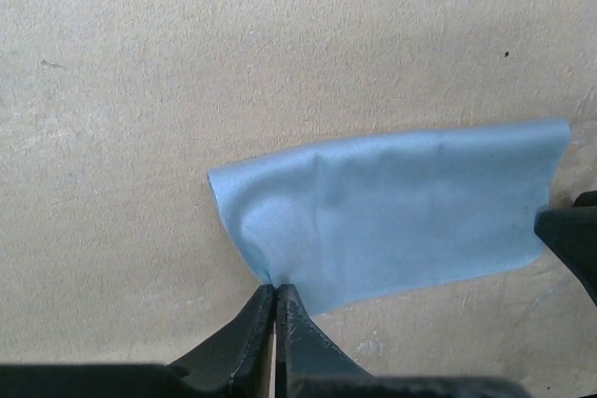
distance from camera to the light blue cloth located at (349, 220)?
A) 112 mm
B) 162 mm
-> B)
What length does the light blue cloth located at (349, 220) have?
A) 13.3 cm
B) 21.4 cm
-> A)
